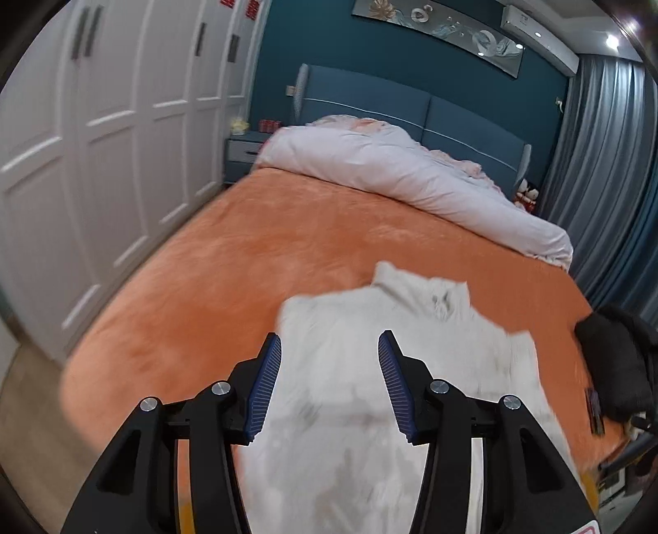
For this image, determine the depth of the spot at pixel column 364, row 342. Answer in a sentence.
=> The distance from the camera to the spot at pixel column 364, row 342 is 36.4 centimetres.
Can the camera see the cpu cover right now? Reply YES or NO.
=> NO
Point to the orange bed cover.
=> column 230, row 262
